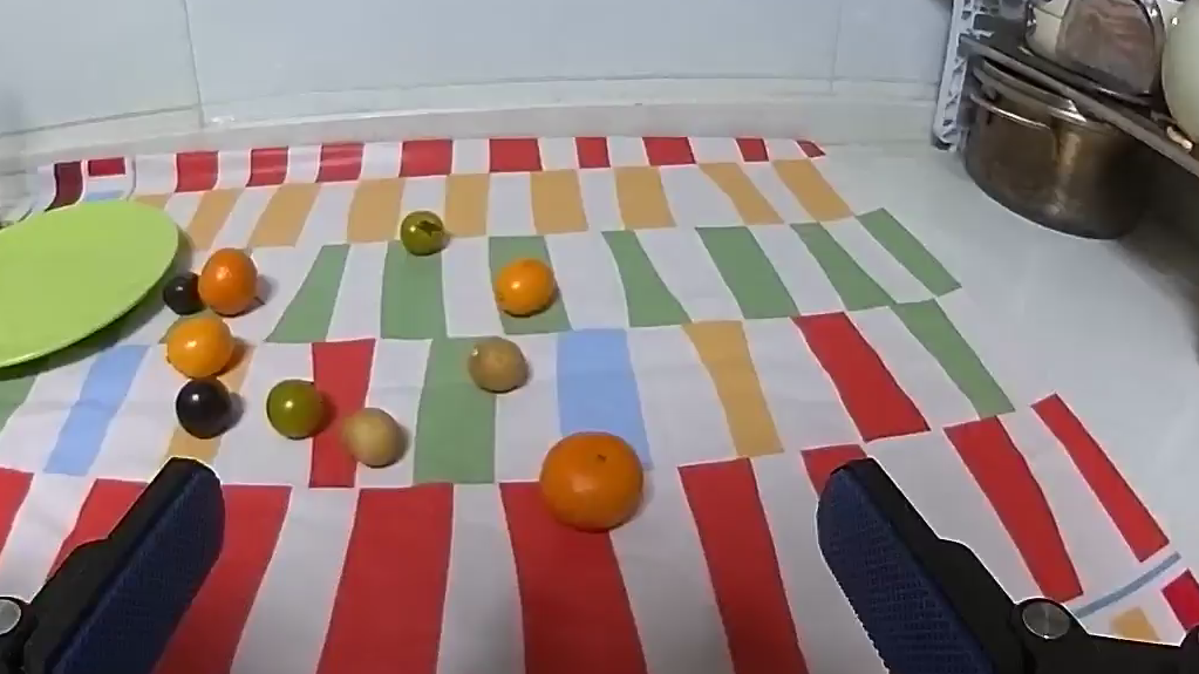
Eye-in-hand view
Wider than 0.09 metres? I mean the large orange seen at (592, 470). Answer in JSON.
Answer: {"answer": false}
Report the point-to-point distance between the steel pot seen at (1054, 164) and the large orange seen at (592, 470). In m, please. Answer in JSON.
Answer: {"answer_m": 0.496}
Is the steel pot seen at (1054, 164) or is the large orange seen at (592, 470) the farther one from the camera? Answer in JSON.
Answer: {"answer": "steel pot"}
